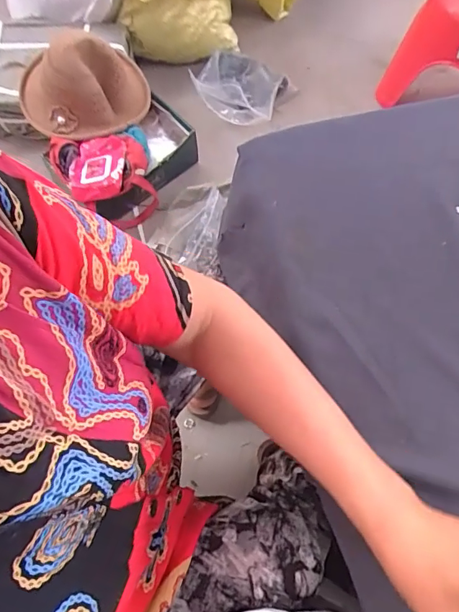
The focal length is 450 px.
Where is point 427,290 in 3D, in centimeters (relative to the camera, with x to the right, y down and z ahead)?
(20.8, -1.6, 47.4)

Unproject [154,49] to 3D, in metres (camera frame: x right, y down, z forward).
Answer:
(-0.196, -0.673, 1.190)

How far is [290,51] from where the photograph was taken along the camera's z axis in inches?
49.67

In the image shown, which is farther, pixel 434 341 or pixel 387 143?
pixel 387 143

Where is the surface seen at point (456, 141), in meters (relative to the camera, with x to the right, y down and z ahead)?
(0.262, -0.190, 0.521)

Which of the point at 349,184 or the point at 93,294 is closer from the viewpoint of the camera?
the point at 93,294

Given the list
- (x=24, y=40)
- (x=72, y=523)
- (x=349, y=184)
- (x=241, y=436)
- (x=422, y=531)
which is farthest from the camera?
(x=24, y=40)

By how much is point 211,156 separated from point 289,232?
74.1 centimetres

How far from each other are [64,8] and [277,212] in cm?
94.1

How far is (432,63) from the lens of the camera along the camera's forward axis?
1044 millimetres

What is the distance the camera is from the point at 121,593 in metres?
0.329

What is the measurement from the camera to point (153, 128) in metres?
1.074

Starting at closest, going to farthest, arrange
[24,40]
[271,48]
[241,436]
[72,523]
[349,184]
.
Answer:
[72,523], [349,184], [241,436], [24,40], [271,48]

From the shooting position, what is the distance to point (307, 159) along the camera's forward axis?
533 millimetres

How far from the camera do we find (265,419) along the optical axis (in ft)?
1.185

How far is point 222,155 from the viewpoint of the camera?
1.146m

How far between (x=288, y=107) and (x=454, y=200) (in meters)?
0.771

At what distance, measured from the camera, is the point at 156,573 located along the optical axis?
0.397 m

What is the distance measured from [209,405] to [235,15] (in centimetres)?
104.9

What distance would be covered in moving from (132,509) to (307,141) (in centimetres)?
43.8

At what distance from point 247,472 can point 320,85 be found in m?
1.026

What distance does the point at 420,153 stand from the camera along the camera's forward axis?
0.517 m

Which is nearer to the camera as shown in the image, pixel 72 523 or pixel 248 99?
pixel 72 523
